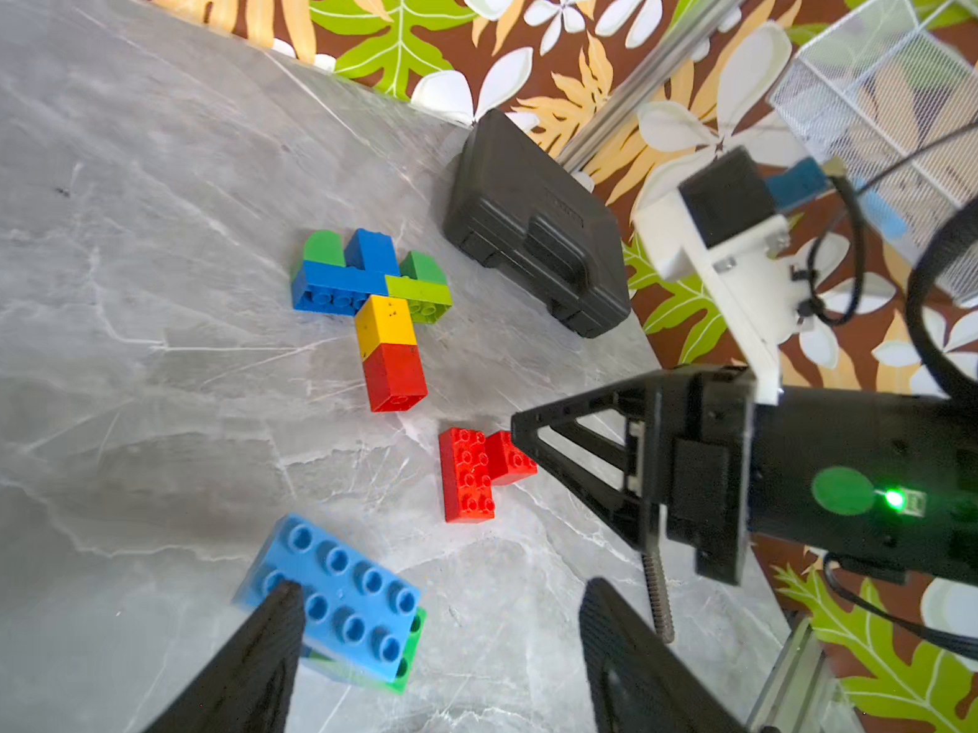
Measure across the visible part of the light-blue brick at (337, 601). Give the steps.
Physical span ≈ 6.4 cm
Edges: (259, 554), (407, 643)
Apparent span = sqrt((407 - 259)^2 + (643 - 554)^2) = 173 px
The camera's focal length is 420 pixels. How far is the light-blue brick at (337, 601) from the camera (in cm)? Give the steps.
Depth = focal length * physical span / apparent span = 420 * 6.4 / 173 = 15.5 cm
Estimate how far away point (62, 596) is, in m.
0.183
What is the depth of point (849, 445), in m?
0.141
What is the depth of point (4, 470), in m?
0.188
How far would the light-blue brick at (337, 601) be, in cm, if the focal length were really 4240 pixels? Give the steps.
Depth = focal length * physical span / apparent span = 4240 * 6.4 / 173 = 156.9 cm
